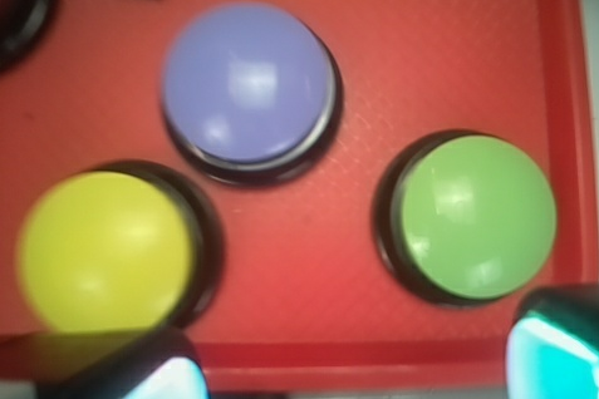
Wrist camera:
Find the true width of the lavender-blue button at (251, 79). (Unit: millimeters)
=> I'd estimate 78 mm.
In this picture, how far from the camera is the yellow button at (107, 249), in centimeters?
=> Roughly 16.5 cm.
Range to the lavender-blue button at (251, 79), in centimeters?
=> The camera is 17.7 cm from the lavender-blue button at (251, 79).
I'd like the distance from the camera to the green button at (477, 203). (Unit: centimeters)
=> The depth is 17.5 cm.
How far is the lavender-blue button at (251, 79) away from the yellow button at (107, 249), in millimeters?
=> 92 mm or so.
